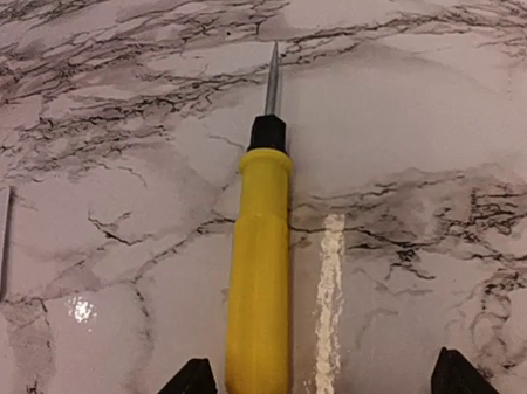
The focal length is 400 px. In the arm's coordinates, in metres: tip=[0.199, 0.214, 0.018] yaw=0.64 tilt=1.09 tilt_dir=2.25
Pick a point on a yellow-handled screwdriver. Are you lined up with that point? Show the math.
Yellow-handled screwdriver: pixel (261, 276)
Where the gripper would land, going straight down: (327, 380)
Error right in the picture ≈ -0.017 m
Error up in the picture ≈ 0.027 m
Picture right, in the arm's axes = (cos(yaw), sin(yaw)) = (cos(0.64), sin(0.64)) = (0.802, 0.597)
Picture up, in the arm's axes = (-sin(yaw), cos(yaw)) = (-0.597, 0.802)
Move = error right × picture right + error up × picture up = -0.017 × (0.802, 0.597) + 0.027 × (-0.597, 0.802) = (-0.030, 0.012) m
New position = tip + move = (0.199, 0.214) + (-0.030, 0.012) = (0.169, 0.226) m
Distance to move = √((-0.030)² + 0.012²) = 0.032 m
Lined up (within 0.02 m)? 0.032 ≥ 0.02, so no
